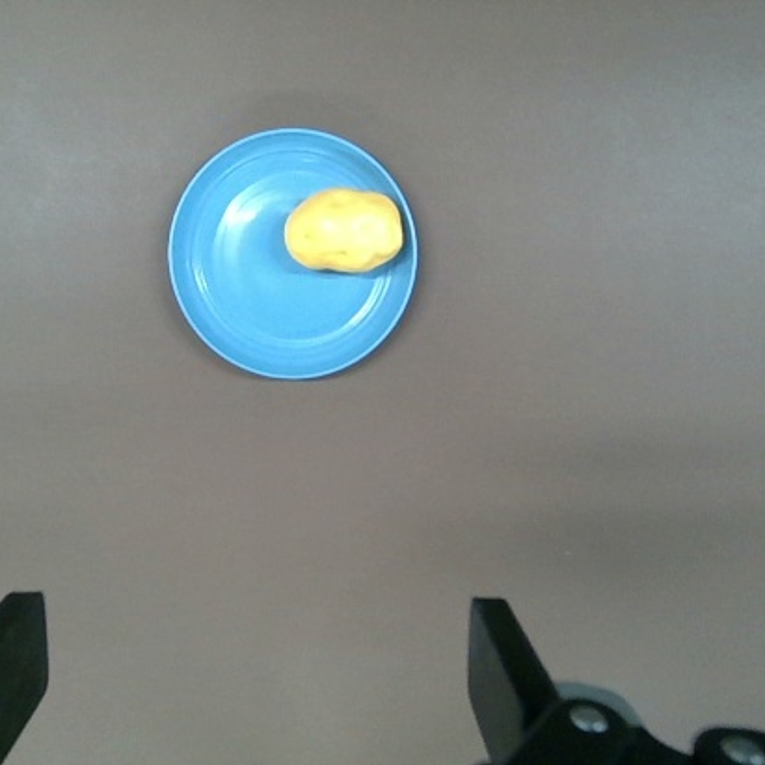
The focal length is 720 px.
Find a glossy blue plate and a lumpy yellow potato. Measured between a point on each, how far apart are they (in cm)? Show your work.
Glossy blue plate: at (280, 319), depth ≈ 59.5 cm
Lumpy yellow potato: at (347, 231), depth ≈ 54.2 cm
Offset across the image ≈ 8.2 cm
Depth offset = 59.5 − 54.2 = 5.3 cm
Total distance = √(offset across the image² + depth offset²) = √(8.2² + 5.3²) = 9.8 cm
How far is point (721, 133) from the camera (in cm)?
57.6
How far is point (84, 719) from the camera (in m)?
0.640
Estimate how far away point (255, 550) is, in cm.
62.0
